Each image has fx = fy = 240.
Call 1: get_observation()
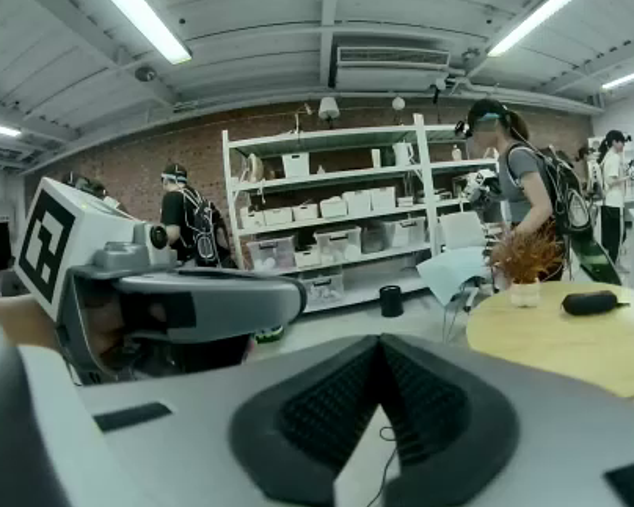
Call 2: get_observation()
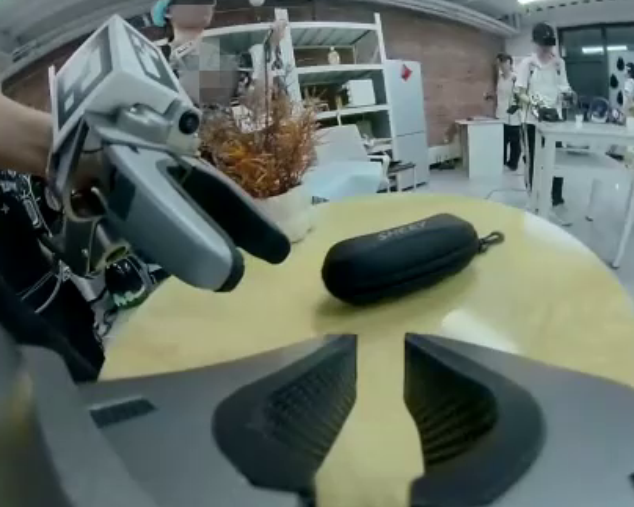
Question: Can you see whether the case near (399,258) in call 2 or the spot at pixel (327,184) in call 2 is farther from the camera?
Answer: spot at pixel (327,184) in call 2

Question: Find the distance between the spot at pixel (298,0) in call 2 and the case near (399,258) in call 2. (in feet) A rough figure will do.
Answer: 11

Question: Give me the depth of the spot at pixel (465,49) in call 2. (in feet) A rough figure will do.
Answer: 8

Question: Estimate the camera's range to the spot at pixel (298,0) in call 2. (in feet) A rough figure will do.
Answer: 6

